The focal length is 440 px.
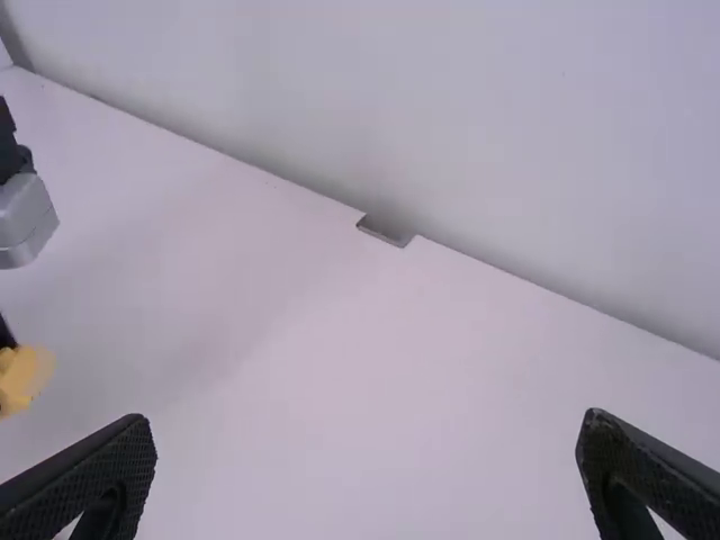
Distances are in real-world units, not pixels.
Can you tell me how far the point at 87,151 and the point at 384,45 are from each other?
430 millimetres

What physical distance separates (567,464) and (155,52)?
0.67m

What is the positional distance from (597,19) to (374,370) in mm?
317

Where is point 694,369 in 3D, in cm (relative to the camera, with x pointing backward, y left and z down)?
(-39.5, -30.1, 8.5)

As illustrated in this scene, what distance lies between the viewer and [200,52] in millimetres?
547

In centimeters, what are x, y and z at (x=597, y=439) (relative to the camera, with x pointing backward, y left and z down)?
(-8.6, -4.7, 3.2)

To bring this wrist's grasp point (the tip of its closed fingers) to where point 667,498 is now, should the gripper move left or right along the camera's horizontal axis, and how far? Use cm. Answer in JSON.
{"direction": "right", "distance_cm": 4.6}

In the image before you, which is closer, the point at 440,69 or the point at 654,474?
the point at 654,474

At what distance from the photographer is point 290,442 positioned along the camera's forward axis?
0.33 m

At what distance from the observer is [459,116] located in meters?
0.42

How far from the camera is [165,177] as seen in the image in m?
0.56

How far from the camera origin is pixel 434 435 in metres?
0.34

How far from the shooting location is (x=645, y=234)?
1.279 feet

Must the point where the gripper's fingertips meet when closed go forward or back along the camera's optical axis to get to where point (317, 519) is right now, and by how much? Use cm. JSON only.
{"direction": "forward", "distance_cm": 19.9}

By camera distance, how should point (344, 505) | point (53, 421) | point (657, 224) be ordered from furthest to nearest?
point (657, 224) → point (53, 421) → point (344, 505)

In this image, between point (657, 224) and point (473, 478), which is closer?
point (473, 478)

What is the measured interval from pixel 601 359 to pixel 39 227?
1.394 feet

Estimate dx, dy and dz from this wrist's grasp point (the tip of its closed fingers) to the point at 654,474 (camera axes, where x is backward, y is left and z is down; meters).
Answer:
(0.025, -0.046, -0.003)

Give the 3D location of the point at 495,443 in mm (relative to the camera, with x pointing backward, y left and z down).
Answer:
(-337, -103, 129)

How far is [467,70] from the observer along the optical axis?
38.8 cm

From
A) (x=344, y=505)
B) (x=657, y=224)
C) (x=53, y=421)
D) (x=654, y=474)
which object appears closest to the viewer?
(x=654, y=474)

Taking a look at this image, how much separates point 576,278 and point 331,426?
0.964ft

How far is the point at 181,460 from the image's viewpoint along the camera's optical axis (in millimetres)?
315

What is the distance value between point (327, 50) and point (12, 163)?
344 mm

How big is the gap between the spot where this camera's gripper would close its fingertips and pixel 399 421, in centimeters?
26.4

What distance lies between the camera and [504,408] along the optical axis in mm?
358

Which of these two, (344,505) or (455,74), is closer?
(344,505)
